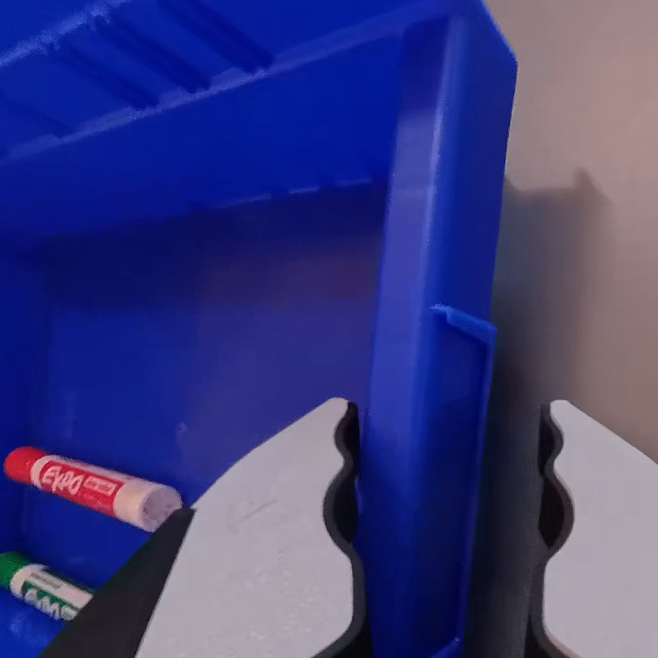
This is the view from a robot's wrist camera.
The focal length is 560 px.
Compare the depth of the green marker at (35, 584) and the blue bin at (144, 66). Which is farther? The green marker is more distant.
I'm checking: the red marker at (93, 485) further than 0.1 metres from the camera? yep
